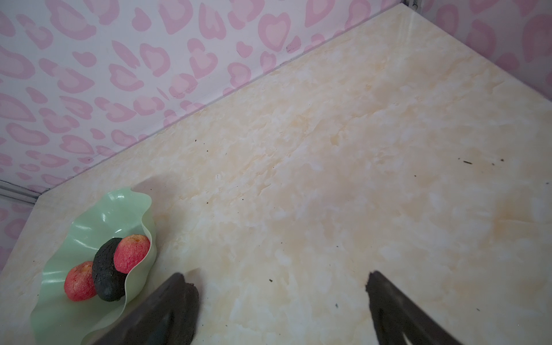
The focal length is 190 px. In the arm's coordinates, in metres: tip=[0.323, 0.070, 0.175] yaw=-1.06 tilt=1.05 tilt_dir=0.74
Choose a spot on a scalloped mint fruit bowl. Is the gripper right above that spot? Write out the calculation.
Scalloped mint fruit bowl: at (64, 320)
Spot straight below the gripper: (325, 291)
Gap right in the image ≈ -0.389 m
Gap up in the image ≈ -0.032 m
Image right, in the arm's axes = (cos(yaw), sin(yaw)) = (cos(-1.06), sin(-1.06)) = (0.489, -0.872)
Image up, in the arm's axes = (-sin(yaw), cos(yaw)) = (0.872, 0.489)
Move = gap right × image right + gap up × image up = -0.389 × (0.489, -0.872) + (-0.032) × (0.872, 0.489) = (-0.218, 0.324) m
New position = tip + move = (0.323, 0.070) + (-0.218, 0.324) = (0.105, 0.394) m
Distance to move = √((-0.218)² + 0.324²) = 0.391 m
Lined up (within 0.02 m)? 0.391 ≥ 0.02, so no
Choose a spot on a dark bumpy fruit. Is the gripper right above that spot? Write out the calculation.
Dark bumpy fruit: at (108, 278)
Spot straight below the gripper: (325, 291)
Gap right in the image ≈ -0.316 m
Gap up in the image ≈ 0.019 m
Image right, in the arm's axes = (cos(yaw), sin(yaw)) = (cos(-1.06), sin(-1.06)) = (0.489, -0.872)
Image up, in the arm's axes = (-sin(yaw), cos(yaw)) = (0.872, 0.489)
Move = gap right × image right + gap up × image up = -0.316 × (0.489, -0.872) + 0.019 × (0.872, 0.489) = (-0.138, 0.285) m
New position = tip + move = (0.323, 0.070) + (-0.138, 0.285) = (0.185, 0.355) m
Distance to move = √((-0.138)² + 0.285²) = 0.317 m
Lined up (within 0.02 m)? 0.317 ≥ 0.02, so no
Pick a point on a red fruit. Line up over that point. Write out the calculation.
Red fruit: at (133, 247)
Spot straight below the gripper: (325, 291)
Gap right in the image ≈ -0.267 m
Gap up in the image ≈ 0.056 m
Image right, in the arm's axes = (cos(yaw), sin(yaw)) = (cos(-1.06), sin(-1.06)) = (0.489, -0.872)
Image up, in the arm's axes = (-sin(yaw), cos(yaw)) = (0.872, 0.489)
Move = gap right × image right + gap up × image up = -0.267 × (0.489, -0.872) + 0.056 × (0.872, 0.489) = (-0.082, 0.260) m
New position = tip + move = (0.323, 0.070) + (-0.082, 0.260) = (0.241, 0.330) m
Distance to move = √((-0.082)² + 0.260²) = 0.273 m
Lined up before moving (within 0.02 m)? 0.273 ≥ 0.02, so no
